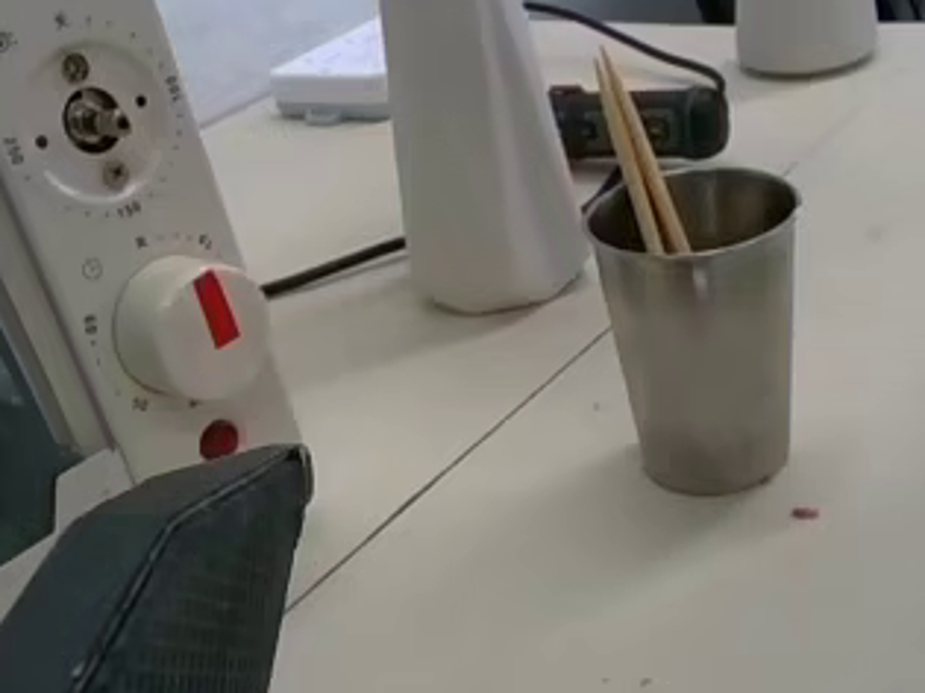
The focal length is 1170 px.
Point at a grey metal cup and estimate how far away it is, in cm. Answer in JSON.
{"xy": [703, 318], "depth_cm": 34.3}
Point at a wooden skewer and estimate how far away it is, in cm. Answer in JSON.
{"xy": [659, 201], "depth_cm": 36.3}
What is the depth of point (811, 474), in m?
0.37
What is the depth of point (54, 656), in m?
0.07
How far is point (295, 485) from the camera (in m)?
0.10
